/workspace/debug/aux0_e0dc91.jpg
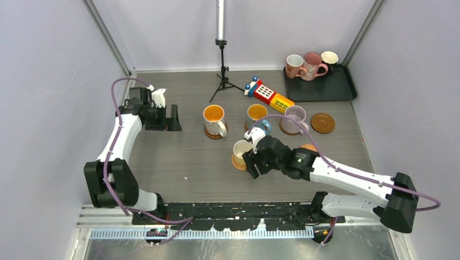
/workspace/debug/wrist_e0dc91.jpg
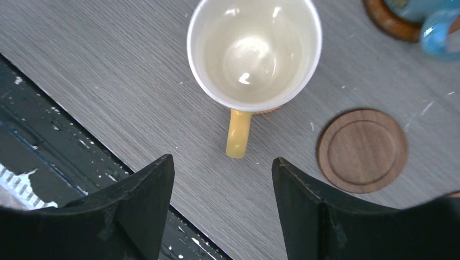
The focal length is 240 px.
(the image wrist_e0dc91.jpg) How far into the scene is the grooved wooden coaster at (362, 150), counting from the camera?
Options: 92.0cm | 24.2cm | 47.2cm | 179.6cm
24.2cm
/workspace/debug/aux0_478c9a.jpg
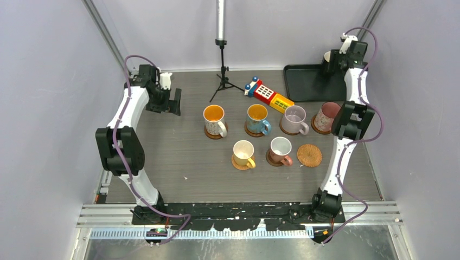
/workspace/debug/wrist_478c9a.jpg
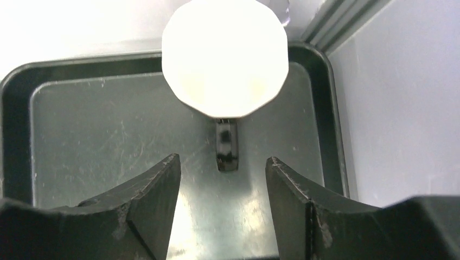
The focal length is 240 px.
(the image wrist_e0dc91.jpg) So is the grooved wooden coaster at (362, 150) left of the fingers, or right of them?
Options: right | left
right
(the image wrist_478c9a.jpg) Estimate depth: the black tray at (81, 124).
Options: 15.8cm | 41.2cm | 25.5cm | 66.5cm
25.5cm
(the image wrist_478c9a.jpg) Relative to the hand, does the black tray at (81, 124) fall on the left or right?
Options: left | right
left
